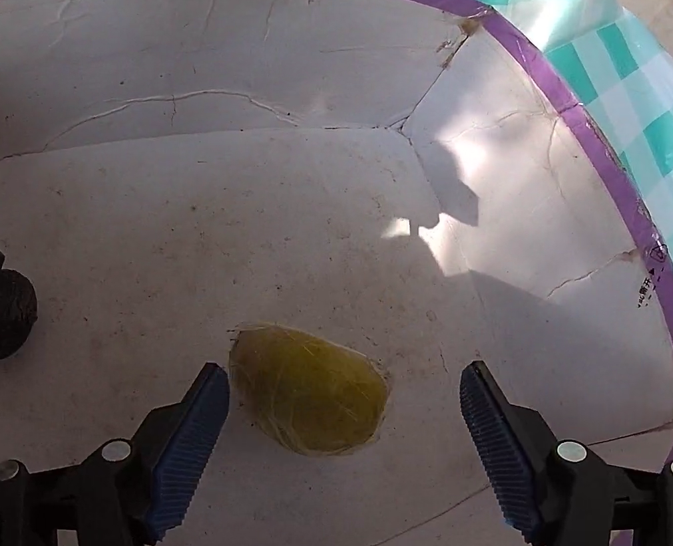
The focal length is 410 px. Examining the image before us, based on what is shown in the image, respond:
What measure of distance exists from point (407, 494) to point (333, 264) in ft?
0.41

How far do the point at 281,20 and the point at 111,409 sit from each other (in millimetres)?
199

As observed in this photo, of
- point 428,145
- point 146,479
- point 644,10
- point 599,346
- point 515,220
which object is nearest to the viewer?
point 146,479

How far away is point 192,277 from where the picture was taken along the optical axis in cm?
19.0

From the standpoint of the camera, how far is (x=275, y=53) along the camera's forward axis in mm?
194

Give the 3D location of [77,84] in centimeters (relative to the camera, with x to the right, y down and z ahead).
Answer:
(-13.1, -9.4, 16.0)

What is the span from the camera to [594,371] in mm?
179

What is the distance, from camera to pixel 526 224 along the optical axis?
212mm

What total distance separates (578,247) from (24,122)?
0.30 m

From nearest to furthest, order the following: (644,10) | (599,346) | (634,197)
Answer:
(634,197) < (599,346) < (644,10)

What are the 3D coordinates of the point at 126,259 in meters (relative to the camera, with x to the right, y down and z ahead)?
(-0.102, -0.006, 0.181)

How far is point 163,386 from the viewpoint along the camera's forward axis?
165 mm

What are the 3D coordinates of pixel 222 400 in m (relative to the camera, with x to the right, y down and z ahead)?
(-0.033, 0.036, 0.110)

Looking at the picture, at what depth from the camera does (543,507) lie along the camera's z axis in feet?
0.20

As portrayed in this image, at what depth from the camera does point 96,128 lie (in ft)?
0.62

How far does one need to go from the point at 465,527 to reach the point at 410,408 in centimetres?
7.5

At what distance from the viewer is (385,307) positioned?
219 millimetres

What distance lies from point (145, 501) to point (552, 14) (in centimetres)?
35.4

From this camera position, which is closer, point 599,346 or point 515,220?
point 599,346

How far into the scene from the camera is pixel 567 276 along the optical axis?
194mm

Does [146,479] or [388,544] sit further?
[388,544]

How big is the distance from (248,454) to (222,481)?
0.68 inches
